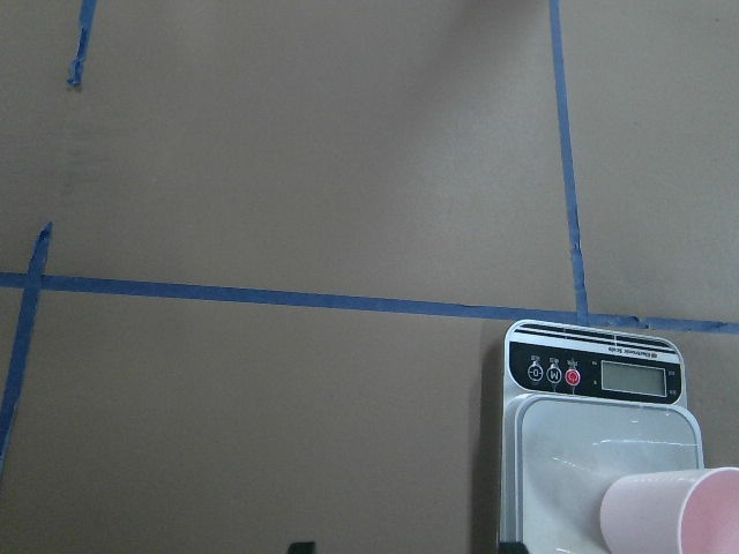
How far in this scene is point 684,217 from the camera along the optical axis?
47.4 centimetres

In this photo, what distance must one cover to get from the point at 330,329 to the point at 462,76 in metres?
0.249

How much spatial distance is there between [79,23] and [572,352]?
1.459 feet

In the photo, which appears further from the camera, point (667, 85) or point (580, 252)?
point (667, 85)

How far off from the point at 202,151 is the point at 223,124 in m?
0.028

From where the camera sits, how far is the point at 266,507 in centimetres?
34.6

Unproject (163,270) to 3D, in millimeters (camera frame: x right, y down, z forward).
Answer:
(-143, -7, 371)

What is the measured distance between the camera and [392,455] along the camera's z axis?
37.0cm

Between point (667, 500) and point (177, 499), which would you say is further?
point (177, 499)

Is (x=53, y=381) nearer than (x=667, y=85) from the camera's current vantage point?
Yes

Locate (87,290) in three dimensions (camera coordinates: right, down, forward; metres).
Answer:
(-0.188, 0.007, 0.357)

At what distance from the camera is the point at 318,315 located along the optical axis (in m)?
0.385

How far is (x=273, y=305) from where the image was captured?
14.96 inches

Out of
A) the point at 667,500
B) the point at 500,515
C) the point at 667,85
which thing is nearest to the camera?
the point at 667,500

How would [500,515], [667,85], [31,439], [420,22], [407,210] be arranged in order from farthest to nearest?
[667,85] → [420,22] → [407,210] → [500,515] → [31,439]

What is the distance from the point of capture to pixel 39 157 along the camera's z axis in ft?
1.223

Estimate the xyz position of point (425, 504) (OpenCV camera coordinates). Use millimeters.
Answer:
(38, 154, 367)

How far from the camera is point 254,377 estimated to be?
36.5 cm

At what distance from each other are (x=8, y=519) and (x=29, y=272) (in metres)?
0.152

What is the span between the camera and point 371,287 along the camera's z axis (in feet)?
1.306

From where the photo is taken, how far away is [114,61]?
15.82 inches

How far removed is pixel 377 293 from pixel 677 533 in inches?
9.08

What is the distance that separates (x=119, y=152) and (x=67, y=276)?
3.77 inches
